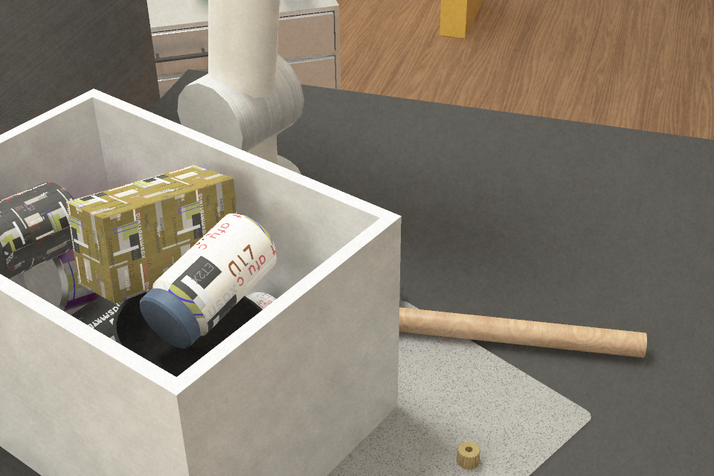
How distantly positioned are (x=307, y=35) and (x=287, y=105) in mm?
1393

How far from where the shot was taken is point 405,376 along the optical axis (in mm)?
1015

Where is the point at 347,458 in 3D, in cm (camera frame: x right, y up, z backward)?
(-0.8, -19.9, -93.0)

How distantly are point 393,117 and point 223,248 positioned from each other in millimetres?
637

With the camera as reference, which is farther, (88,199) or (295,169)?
(295,169)

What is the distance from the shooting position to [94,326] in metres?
0.98

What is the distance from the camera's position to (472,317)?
41.24 inches

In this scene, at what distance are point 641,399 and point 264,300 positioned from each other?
0.37 metres

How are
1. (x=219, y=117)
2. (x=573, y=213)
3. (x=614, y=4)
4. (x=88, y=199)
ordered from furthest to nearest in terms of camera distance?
(x=614, y=4)
(x=573, y=213)
(x=219, y=117)
(x=88, y=199)

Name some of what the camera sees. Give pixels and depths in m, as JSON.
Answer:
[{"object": "hammer", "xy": [522, 332], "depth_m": 1.034}, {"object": "gear", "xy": [468, 455], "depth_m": 0.911}]

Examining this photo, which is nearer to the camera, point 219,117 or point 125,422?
point 125,422

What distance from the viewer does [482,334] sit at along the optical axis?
104.1 cm

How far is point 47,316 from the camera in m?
0.75

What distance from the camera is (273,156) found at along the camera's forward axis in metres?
1.22

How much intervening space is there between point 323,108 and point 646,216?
0.48 m

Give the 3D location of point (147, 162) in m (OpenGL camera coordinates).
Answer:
(-0.208, 0.075, -1.023)

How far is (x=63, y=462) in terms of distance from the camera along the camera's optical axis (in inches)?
34.25

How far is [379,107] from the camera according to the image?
1460 millimetres
